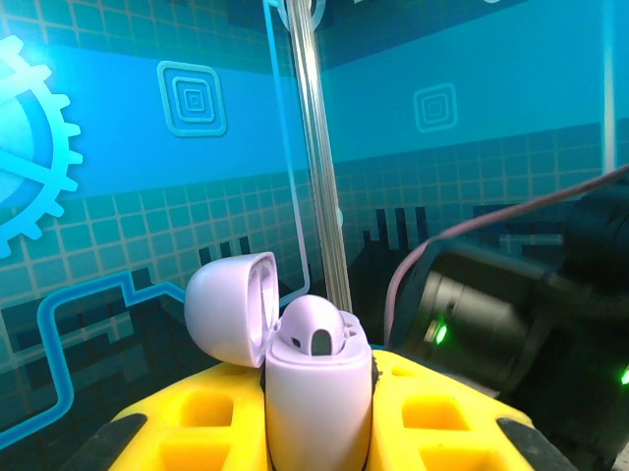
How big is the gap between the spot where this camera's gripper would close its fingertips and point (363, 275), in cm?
76.1

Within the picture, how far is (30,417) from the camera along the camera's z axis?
44.1 cm

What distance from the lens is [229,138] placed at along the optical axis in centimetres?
67.3

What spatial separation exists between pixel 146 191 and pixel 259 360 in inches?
21.51

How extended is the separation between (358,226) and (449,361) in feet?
2.114

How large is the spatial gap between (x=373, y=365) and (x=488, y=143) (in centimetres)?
64.6

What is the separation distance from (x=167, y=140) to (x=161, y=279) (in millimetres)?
211

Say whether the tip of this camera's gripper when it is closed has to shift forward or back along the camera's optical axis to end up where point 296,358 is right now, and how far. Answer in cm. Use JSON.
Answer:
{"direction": "back", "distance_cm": 2.6}

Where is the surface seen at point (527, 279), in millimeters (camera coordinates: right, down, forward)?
(100, 21, 178)

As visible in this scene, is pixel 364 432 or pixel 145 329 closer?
pixel 364 432

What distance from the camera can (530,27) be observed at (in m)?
0.561

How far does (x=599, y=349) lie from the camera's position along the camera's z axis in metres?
0.167

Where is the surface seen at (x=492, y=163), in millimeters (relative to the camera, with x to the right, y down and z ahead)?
(297, -119, 633)

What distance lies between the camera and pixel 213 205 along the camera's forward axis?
646 millimetres

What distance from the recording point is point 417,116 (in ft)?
2.281

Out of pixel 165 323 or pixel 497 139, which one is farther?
pixel 497 139

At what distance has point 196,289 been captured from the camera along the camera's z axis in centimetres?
7.3

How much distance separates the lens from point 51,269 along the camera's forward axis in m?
0.462

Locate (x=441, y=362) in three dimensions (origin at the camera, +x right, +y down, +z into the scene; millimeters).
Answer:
(63, 63, 187)

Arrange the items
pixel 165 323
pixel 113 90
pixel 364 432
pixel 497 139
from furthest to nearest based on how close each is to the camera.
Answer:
pixel 497 139 > pixel 165 323 > pixel 113 90 > pixel 364 432

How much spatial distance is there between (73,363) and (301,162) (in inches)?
21.16

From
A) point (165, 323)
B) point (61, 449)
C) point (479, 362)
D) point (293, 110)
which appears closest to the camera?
point (479, 362)

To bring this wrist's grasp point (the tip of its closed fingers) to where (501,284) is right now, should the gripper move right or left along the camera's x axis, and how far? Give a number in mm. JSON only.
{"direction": "right", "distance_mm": 89}

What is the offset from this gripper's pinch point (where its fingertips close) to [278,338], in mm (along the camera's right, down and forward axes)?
(-8, -14, -18)

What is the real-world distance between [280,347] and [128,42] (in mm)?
609

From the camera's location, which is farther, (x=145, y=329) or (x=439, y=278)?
(x=145, y=329)

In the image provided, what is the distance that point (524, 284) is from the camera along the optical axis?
0.178 meters
